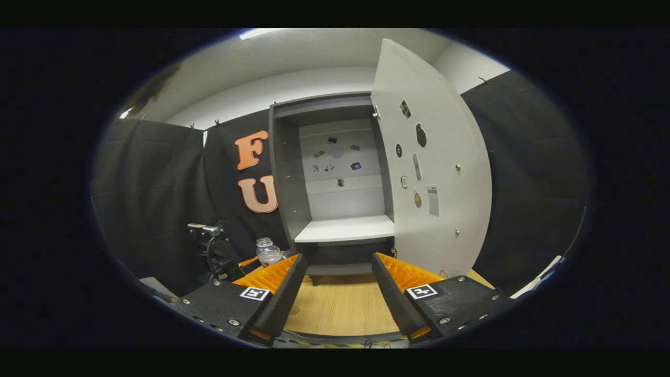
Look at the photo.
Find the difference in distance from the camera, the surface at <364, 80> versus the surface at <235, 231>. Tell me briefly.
by 353 millimetres
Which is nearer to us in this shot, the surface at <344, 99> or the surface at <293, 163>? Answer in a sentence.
The closer one is the surface at <344, 99>.
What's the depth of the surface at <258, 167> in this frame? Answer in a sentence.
Its depth is about 1116 millimetres.
